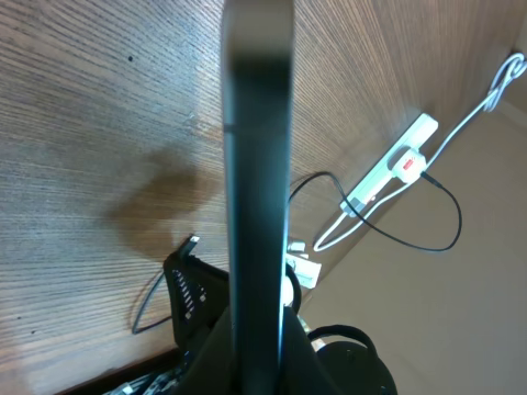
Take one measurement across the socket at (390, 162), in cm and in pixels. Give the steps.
True size ≈ 18.8 cm
Endpoints: (352, 205), (432, 118)
Size in the image = √((432 - 352)² + (205 - 118)²) = 118 px
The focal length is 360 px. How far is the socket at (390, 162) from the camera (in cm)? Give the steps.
Distance from the camera = focal length × true size / size in the image = 360 × 18.8 / 118 = 57.4 cm
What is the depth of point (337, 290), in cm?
99.5
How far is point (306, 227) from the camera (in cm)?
56.1
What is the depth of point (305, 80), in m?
0.288
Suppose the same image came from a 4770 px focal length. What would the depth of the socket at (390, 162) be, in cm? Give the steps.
Distance from the camera = focal length × true size / size in the image = 4770 × 18.8 / 118 = 760.0 cm
